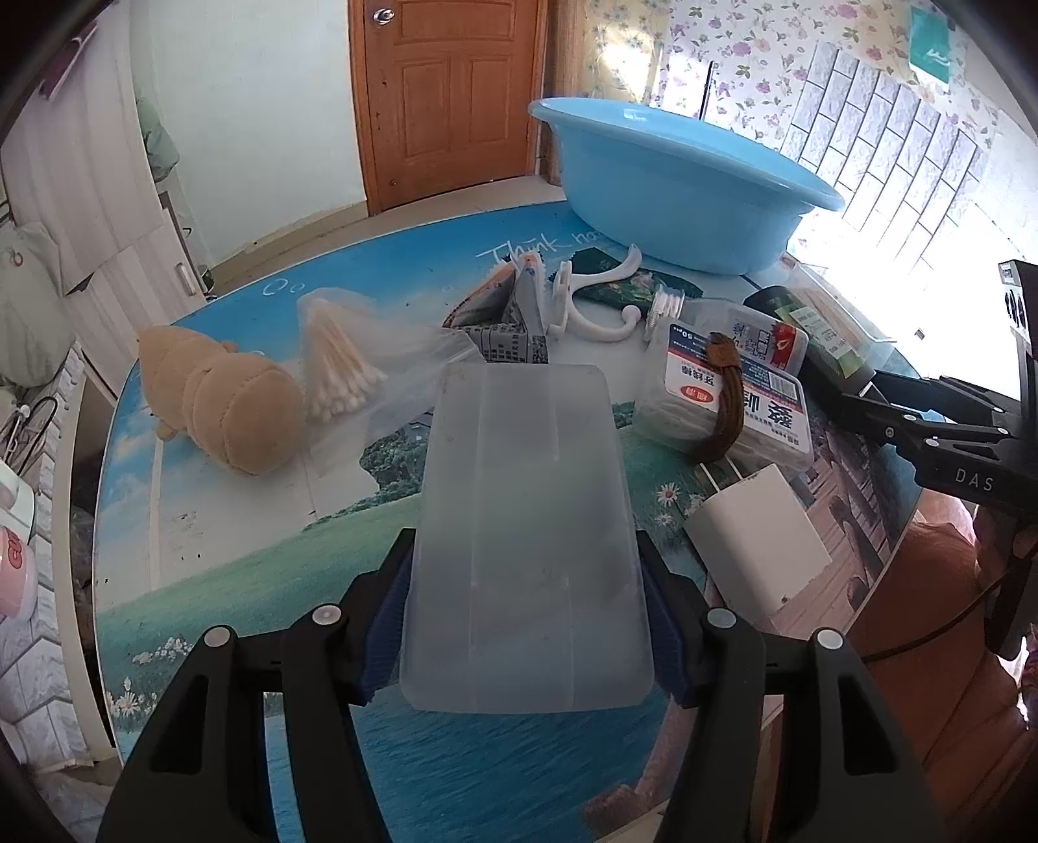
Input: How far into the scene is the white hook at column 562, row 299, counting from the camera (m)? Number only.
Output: 0.186
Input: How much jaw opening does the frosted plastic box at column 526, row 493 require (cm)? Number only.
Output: 5.7
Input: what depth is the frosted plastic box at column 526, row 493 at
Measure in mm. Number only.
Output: 107
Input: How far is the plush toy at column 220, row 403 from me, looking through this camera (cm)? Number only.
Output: 10.7
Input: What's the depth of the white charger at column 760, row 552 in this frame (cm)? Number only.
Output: 10.4
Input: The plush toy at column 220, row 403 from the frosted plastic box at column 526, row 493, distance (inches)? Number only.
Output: 4.2
